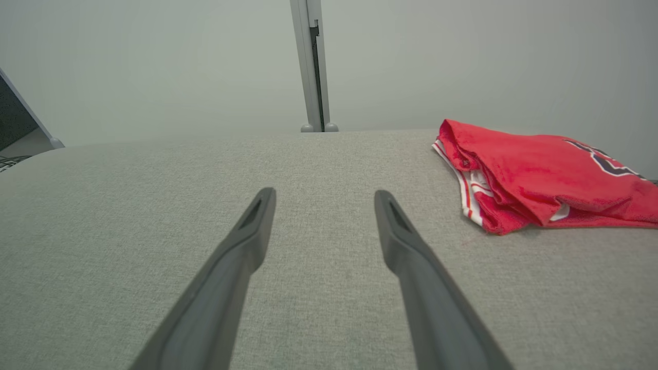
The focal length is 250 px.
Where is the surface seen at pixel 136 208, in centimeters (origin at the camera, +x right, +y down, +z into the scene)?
(-23.2, 3.5, 30.1)

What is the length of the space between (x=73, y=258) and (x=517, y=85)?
2.852 ft

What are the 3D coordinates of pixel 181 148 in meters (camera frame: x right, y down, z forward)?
(-0.254, -0.054, 0.436)

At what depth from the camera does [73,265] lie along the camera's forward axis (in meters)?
0.24

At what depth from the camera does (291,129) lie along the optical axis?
0.75 metres

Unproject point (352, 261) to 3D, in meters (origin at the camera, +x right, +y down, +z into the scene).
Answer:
(0.023, 0.072, 0.220)

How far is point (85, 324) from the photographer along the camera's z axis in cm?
19.8

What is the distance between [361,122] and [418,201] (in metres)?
0.49

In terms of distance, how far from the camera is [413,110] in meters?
0.68

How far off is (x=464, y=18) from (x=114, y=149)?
767 mm

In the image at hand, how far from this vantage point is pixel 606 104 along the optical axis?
1.935ft

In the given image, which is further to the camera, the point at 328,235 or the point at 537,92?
the point at 537,92

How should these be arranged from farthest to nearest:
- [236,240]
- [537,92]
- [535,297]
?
1. [537,92]
2. [535,297]
3. [236,240]

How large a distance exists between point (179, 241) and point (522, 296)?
12.17 inches

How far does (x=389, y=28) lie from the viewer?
1.860 ft

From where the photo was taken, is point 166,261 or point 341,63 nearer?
point 166,261

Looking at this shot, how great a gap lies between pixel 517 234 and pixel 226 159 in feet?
1.22

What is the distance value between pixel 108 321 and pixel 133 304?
22 mm

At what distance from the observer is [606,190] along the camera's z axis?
23.1cm

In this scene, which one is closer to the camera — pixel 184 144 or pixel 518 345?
pixel 518 345

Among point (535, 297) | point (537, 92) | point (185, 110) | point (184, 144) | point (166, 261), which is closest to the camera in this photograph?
point (535, 297)

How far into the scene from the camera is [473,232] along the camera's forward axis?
0.23m

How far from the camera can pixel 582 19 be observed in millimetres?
498
